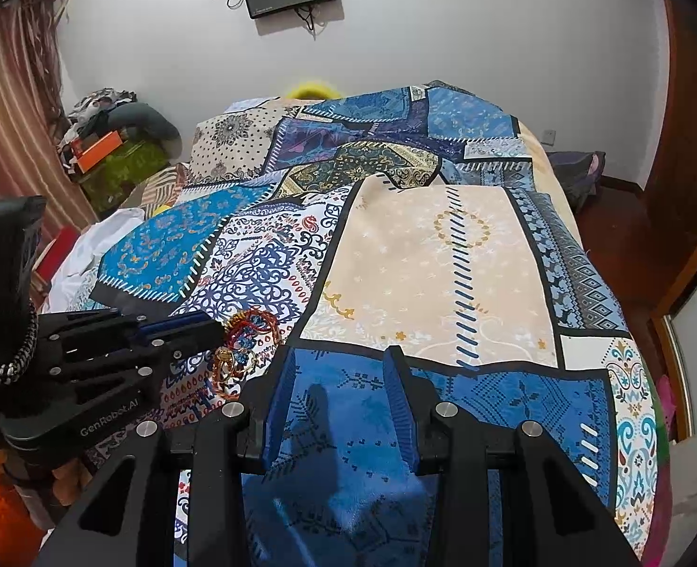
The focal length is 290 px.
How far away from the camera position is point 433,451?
2.57 inches

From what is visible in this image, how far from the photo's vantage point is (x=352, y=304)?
0.20m

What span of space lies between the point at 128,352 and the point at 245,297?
0.314 feet

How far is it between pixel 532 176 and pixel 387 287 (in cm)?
38.4

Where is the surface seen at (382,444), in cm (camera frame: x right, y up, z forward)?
(1.6, -7.5, 12.1)

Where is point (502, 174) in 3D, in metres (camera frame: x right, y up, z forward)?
(0.261, 0.181, 0.417)

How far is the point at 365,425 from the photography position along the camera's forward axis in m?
0.13

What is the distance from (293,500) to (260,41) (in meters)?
1.61

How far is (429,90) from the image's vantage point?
60.3 cm

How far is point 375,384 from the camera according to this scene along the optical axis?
0.474 feet

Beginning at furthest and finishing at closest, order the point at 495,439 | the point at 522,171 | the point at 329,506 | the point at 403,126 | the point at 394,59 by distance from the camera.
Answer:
1. the point at 394,59
2. the point at 403,126
3. the point at 522,171
4. the point at 329,506
5. the point at 495,439

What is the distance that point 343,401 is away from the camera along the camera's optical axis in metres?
0.14

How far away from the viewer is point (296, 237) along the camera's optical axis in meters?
0.23

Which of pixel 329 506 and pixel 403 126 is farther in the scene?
pixel 403 126

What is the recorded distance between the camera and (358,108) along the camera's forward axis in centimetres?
64.4

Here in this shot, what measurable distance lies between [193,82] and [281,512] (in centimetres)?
180.9

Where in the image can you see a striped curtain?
[9, 111]
